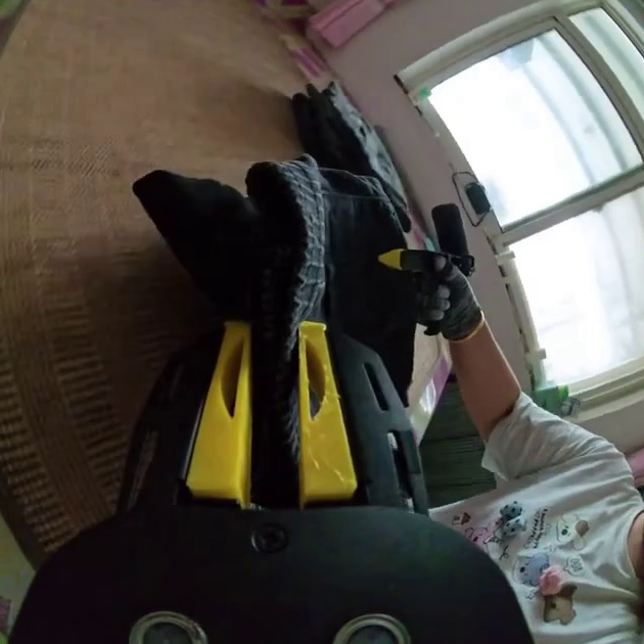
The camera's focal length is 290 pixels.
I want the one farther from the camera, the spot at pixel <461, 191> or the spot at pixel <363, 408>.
The spot at pixel <461, 191>.
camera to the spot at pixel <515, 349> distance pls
About 1426 millimeters.
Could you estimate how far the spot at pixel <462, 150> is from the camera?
About 1353 millimeters.
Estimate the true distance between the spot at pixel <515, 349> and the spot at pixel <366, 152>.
About 1394 millimeters.
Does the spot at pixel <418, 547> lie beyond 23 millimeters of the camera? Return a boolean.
True
